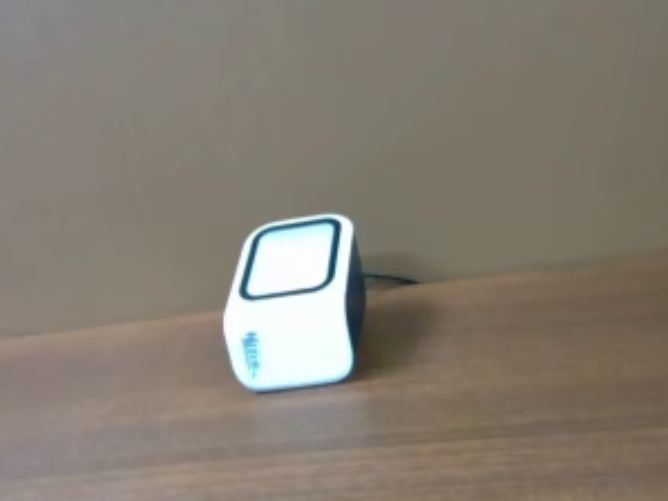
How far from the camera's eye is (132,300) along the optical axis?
71.8cm

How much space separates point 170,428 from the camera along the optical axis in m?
0.518

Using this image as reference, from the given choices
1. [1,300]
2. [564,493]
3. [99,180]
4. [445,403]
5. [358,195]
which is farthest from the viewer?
[1,300]

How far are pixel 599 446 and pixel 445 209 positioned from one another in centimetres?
27.8

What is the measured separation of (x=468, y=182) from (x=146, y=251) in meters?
0.301

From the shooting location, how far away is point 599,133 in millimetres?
554

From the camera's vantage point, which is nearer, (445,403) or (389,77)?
(445,403)

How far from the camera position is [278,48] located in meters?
0.591

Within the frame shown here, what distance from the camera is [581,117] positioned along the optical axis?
0.553 m

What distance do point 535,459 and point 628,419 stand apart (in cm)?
6.1

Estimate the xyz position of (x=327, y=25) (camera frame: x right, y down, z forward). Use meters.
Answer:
(-0.002, -0.172, 0.575)

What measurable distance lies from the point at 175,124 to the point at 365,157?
0.529 ft

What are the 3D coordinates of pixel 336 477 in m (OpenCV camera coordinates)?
(0.002, 0.131, 0.415)

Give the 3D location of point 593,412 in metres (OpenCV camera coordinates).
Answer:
(0.153, 0.095, 0.405)

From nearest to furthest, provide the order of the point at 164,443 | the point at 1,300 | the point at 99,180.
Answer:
the point at 164,443
the point at 99,180
the point at 1,300

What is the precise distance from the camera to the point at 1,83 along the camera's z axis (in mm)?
660

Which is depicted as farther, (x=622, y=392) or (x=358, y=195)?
(x=358, y=195)

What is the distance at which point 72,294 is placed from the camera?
0.730m

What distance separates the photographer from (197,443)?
490 mm

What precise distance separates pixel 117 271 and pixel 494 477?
0.448 meters

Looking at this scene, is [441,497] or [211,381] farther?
[211,381]

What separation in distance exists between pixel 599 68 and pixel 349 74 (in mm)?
194

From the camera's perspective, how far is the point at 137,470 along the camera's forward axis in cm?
47.7
